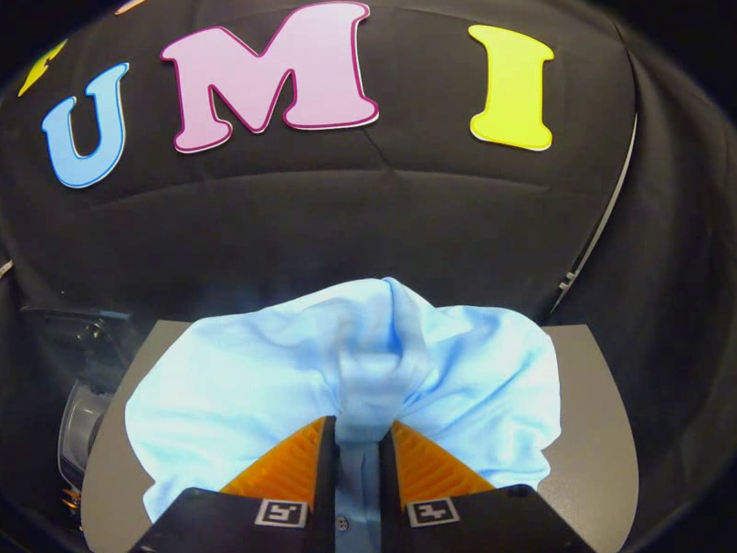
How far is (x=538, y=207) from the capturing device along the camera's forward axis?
51.3 centimetres

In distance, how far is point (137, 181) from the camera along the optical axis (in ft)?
1.469

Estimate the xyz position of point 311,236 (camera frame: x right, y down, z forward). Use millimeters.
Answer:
(-108, -90, 565)

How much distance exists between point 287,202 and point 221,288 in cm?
29.9

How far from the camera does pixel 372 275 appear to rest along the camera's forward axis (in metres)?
0.630

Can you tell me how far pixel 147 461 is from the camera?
0.310ft

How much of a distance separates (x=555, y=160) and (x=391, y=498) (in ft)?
1.998

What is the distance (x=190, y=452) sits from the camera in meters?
0.104

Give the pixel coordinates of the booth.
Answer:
(352, 217)

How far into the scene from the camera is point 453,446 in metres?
0.112

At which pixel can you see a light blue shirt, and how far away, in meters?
[243,390], 0.137 meters

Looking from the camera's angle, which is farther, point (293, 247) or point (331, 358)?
point (293, 247)

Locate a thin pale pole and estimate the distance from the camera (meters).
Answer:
(604,227), 0.517 meters

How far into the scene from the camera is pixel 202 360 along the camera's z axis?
0.148 metres

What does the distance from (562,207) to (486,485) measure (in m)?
0.618

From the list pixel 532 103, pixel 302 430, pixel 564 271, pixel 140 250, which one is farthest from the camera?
pixel 564 271

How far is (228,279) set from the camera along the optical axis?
0.627 metres

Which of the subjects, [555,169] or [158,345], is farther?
[555,169]

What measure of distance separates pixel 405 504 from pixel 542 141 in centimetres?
59.3

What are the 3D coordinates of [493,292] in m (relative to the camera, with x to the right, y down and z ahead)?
(0.297, 0.037, 0.667)
